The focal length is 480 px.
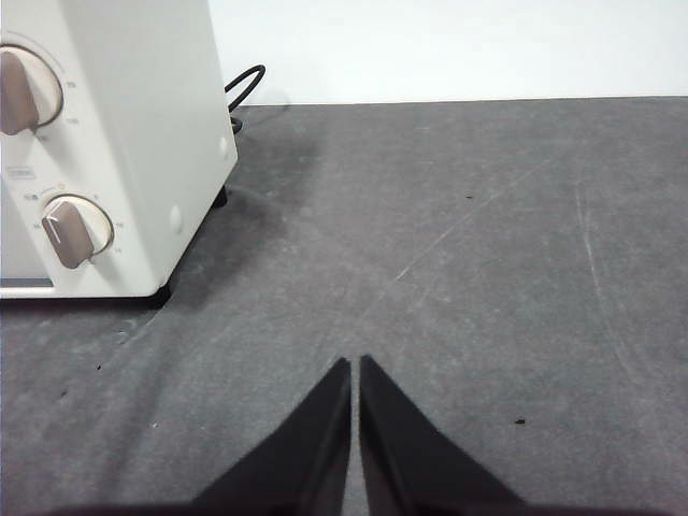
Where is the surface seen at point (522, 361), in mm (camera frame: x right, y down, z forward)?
(96, 60, 275)

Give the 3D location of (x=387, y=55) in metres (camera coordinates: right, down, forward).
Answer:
(0.046, -0.264, 0.638)

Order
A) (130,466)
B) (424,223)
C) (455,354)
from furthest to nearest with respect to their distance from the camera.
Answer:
(424,223), (455,354), (130,466)

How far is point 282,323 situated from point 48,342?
144 mm

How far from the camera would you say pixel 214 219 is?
424mm

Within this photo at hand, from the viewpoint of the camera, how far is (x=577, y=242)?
0.372 m

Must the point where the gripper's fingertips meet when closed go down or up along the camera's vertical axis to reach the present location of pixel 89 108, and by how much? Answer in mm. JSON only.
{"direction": "up", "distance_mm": 100}

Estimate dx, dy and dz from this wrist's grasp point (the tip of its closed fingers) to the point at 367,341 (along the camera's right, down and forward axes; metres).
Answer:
(0.008, 0.022, 0.171)

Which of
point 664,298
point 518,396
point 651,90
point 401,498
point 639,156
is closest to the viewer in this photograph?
point 401,498

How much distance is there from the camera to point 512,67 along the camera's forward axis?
63.5cm

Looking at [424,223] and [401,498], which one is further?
[424,223]

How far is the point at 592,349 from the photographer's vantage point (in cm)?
28.0

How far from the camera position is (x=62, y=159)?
9.56 inches

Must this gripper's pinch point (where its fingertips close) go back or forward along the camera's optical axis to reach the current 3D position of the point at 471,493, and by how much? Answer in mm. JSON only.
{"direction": "back", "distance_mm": 55}

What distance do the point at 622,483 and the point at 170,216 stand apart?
28.4 cm

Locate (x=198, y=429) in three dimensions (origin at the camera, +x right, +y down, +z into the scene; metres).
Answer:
(-0.078, 0.088, 0.247)

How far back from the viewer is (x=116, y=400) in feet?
0.865

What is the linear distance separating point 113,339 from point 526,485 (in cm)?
24.7

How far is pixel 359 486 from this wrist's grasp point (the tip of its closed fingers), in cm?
11.9

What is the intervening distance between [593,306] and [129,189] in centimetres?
28.5

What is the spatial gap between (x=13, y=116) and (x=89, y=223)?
0.211ft

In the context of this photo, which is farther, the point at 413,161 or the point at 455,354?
the point at 413,161

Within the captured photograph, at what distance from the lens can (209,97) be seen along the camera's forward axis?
0.382 m

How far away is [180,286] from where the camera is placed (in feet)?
1.135

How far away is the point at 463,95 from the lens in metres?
0.659

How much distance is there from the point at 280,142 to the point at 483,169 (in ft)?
0.771

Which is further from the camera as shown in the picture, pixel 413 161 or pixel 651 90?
pixel 651 90
